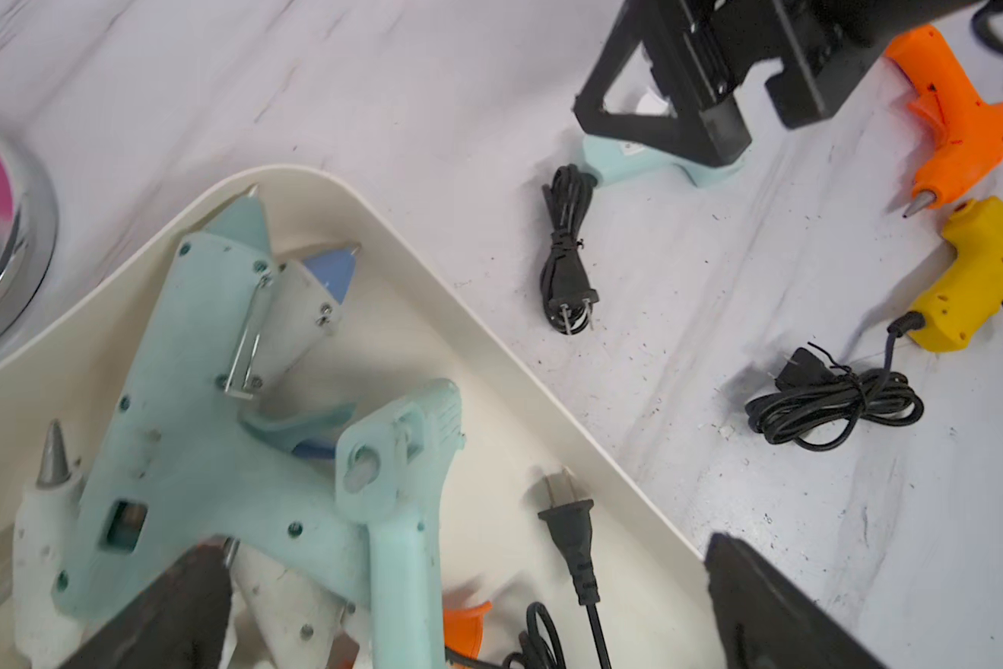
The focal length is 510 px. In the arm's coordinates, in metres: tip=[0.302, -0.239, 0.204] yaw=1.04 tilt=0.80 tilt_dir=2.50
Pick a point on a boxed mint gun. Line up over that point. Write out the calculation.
Boxed mint gun: pixel (190, 447)
Spot straight below the gripper: (424, 506)
Error right in the image ≈ -0.090 m
Error up in the image ≈ 0.020 m
Image right, in the arm's axes = (cos(yaw), sin(yaw)) = (cos(1.04), sin(1.04)) = (0.506, 0.862)
Image up, in the arm's axes = (-sin(yaw), cos(yaw)) = (-0.862, 0.506)
Move = error right × image right + error up × image up = -0.090 × (0.506, 0.862) + 0.020 × (-0.862, 0.506) = (-0.063, -0.067) m
New position = tip + move = (0.302, -0.239) + (-0.063, -0.067) = (0.239, -0.306) m
Length of the move = √((-0.063)² + (-0.067)²) = 0.092 m
Lined up before moving (within 0.02 m)? 0.092 ≥ 0.02, so no
